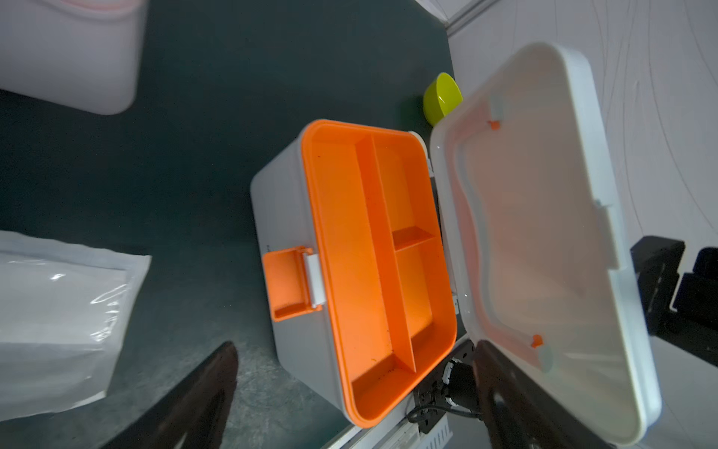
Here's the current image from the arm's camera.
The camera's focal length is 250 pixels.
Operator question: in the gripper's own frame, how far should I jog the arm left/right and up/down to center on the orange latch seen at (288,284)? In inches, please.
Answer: Left 1.9 in, down 1.2 in.
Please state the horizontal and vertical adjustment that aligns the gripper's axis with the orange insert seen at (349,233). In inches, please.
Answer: Left 0.2 in, down 0.9 in.
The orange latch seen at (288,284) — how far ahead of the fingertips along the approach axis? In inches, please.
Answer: Around 2.9 in.
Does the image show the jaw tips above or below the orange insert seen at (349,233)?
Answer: Below.
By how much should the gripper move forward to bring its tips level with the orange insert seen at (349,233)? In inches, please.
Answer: Around 5.1 in.
